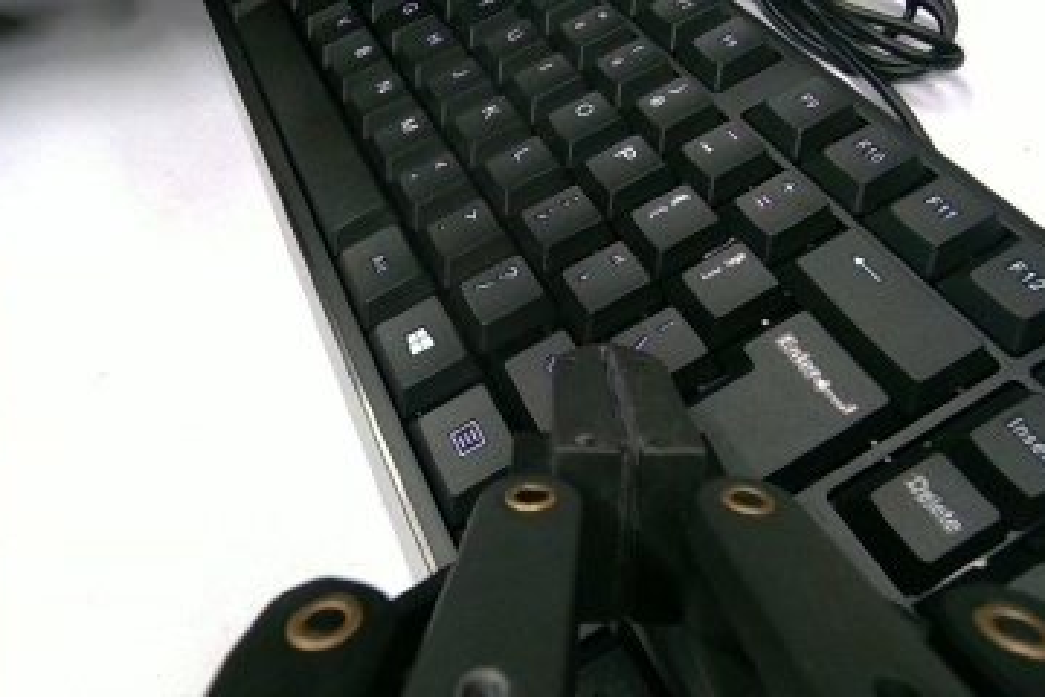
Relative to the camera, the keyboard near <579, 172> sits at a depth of 14.5 cm.
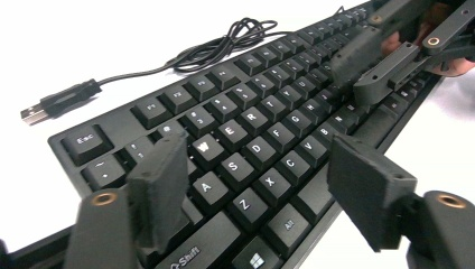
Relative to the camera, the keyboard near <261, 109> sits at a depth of 16.5 cm.
